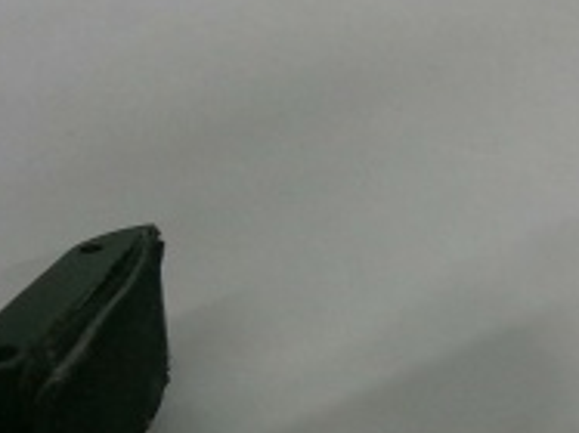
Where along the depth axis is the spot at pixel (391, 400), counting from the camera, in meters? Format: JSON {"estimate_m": 0.134}
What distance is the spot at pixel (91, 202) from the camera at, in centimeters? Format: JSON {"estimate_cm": 14.0}
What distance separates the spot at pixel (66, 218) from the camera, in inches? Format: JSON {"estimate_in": 5.4}
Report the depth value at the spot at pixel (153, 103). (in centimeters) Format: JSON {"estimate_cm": 15.0}
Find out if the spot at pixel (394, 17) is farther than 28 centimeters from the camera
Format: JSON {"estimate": false}
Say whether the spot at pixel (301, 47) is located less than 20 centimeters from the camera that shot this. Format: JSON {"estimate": true}
